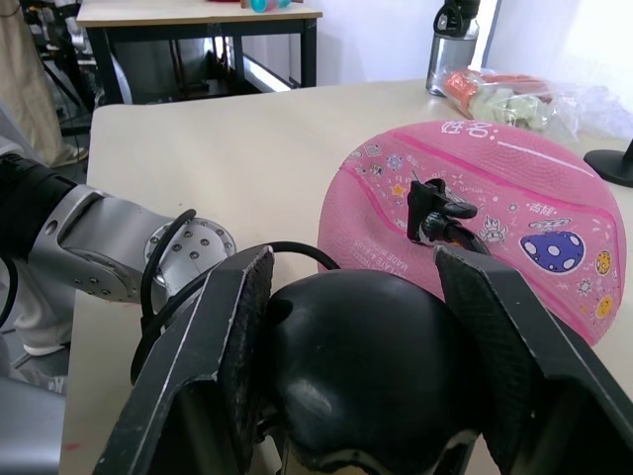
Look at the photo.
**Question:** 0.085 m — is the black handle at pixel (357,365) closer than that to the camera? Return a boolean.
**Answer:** True

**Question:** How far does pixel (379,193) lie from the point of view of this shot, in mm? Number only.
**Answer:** 230

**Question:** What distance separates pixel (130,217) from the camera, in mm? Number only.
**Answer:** 243

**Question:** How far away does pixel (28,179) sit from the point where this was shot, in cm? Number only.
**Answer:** 22.3

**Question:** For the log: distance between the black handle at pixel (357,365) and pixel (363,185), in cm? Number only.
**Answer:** 17.6

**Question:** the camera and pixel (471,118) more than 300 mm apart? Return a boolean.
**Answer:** True

